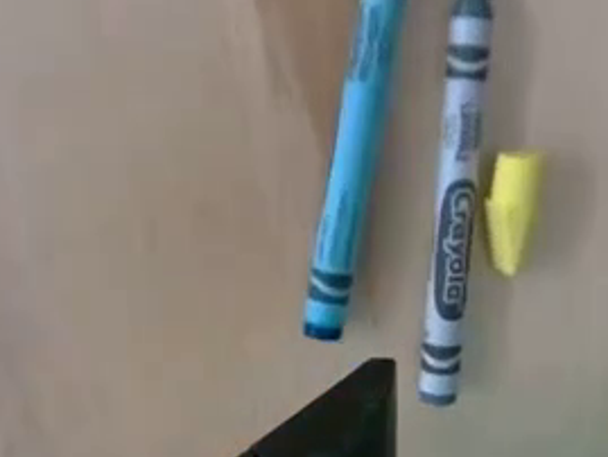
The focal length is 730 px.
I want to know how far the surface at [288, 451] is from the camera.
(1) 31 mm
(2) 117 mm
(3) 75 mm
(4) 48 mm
(3)

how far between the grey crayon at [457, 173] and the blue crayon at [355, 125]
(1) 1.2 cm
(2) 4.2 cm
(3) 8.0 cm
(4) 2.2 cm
(4)

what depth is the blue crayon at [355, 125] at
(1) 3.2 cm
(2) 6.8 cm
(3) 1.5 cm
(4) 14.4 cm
(4)

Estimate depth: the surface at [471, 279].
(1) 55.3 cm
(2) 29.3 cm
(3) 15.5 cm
(3)

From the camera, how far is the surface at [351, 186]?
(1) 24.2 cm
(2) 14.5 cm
(2)

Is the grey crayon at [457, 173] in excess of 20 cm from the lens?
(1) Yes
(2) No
(2)

